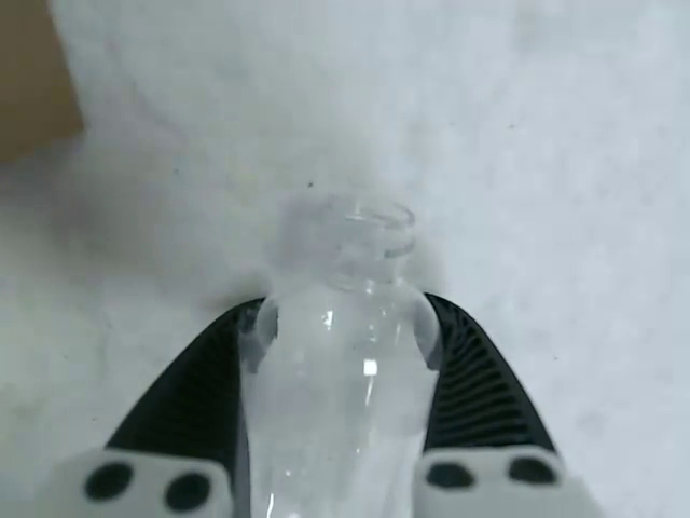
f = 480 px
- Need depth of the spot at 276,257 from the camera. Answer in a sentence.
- The distance from the camera to the spot at 276,257 is 13.9 centimeters.
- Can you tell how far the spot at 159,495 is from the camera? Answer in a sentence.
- The camera is separated from the spot at 159,495 by 7.0 centimeters.
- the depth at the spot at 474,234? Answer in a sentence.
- The estimated depth of the spot at 474,234 from the camera is 13.9 centimeters.
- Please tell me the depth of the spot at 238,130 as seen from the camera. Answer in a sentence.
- From the lens, the spot at 238,130 is about 12.5 centimeters away.
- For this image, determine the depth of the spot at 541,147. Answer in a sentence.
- Looking through the camera, the spot at 541,147 is about 13.0 centimeters away.
